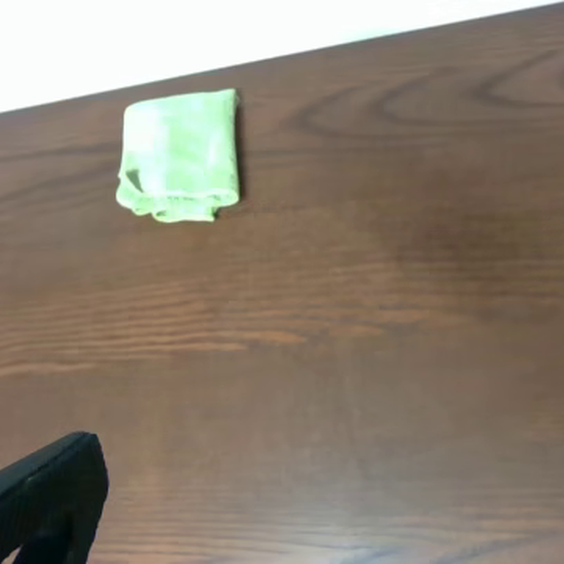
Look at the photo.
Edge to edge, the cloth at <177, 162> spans 12.3 cm.
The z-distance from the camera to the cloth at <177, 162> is 53.2 cm.
